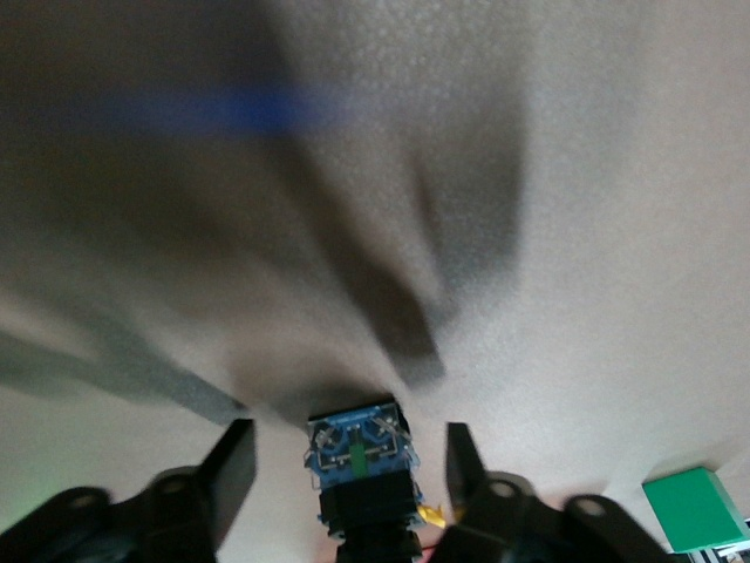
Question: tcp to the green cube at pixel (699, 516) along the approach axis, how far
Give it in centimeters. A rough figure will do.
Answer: 17cm

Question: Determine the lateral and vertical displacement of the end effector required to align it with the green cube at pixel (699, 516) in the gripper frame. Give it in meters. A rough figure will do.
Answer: 0.26m right, then 0.13m down

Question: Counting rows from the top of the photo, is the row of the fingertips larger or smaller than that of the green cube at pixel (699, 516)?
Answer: smaller

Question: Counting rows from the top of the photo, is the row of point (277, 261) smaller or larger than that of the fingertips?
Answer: smaller

